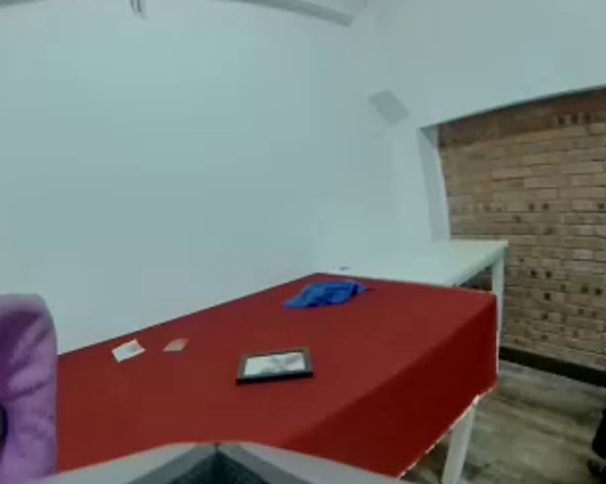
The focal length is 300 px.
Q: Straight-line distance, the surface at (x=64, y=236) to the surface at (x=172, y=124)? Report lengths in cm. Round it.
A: The direct distance between the surface at (x=64, y=236) and the surface at (x=172, y=124) works out to 58 cm.
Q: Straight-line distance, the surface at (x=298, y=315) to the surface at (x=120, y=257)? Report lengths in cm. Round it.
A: The direct distance between the surface at (x=298, y=315) and the surface at (x=120, y=257) works out to 64 cm.
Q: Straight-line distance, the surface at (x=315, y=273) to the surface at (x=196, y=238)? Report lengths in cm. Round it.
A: The direct distance between the surface at (x=315, y=273) and the surface at (x=196, y=238) works out to 59 cm.
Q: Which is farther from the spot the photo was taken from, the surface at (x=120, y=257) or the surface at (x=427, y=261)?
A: When the surface at (x=120, y=257) and the surface at (x=427, y=261) are compared by camera distance, the farther is the surface at (x=427, y=261).
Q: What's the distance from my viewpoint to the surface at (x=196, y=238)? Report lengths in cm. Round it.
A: The depth of the surface at (x=196, y=238) is 109 cm.
